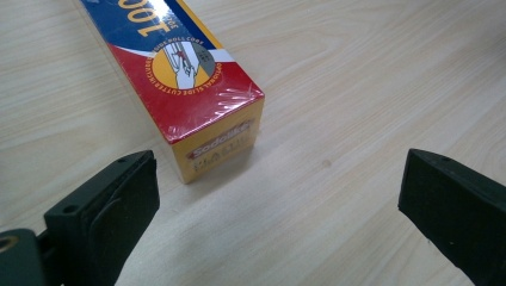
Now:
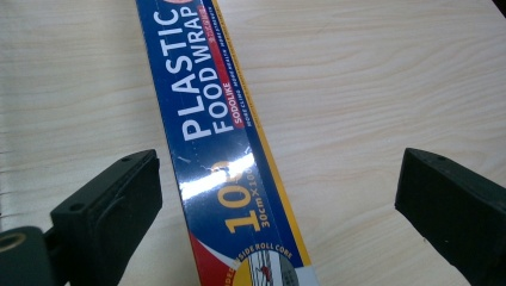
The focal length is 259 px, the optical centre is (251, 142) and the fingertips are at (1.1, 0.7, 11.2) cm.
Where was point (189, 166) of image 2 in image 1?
[98, 5]
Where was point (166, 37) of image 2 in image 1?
out of view
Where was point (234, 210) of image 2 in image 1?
[144, 23]
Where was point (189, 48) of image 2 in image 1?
out of view
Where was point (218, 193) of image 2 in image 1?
[128, 15]
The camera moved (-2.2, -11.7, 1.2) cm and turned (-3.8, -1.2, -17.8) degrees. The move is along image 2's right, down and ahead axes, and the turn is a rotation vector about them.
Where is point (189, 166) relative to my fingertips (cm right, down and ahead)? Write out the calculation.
Same point in image 1: (98, 5)
Lens distortion: small
Without the rotation = (98, 5) rotated by (3.8, 1.2, 17.8) degrees = (152, -58)
Disparity in y = -58 − 166 = -224 px
Pixels from centre = -58 − 142 = -200 px
Depth = (focal length × move down − pixels from centre × move ahead) ÷ disparity = (259 × (-11.7) − (-200) × 1.2) ÷ (-224) = (-3030.3 − (-240)) ÷ (-224) = -2790.3 ÷ (-224) = 12.5 cm
Right of the camera = (x − centre x) × depth ÷ focal length = (189 − 251) × 12.5 ÷ 259 = -3.0 cm
Down from the camera = (y − centre y) × depth ÷ focal length = (166 − 142) × 12.5 ÷ 259 = 1.2 cm
From the fingertips = (right, down, depth) − fingertips = (-3.0, 1.2, 12.5) − (1.1, 0.7, 11.2) = (-4.1, 0.5, 1.3) cm
Between the fingers? maybe
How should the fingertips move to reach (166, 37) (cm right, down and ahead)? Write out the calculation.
Same point in image 1: out of view, so can't triangulate
Estimated depth ≈ 14.7 cm
Right of the camera = (x − centre x) × depth ÷ focal length = (166 − 251) × 14.7 ÷ 259 = -4.8 cm
Down from the camera = (y − centre y) × depth ÷ focal length = (37 − 142) × 14.7 ÷ 259 = -6.0 cm
From the fingertips = (right, down, depth) − fingertips = (-4.8, -6.0, 14.7) − (1.1, 0.7, 11.2) = (-5.9, -6.7, 3.5) cm
Between the fingers? no
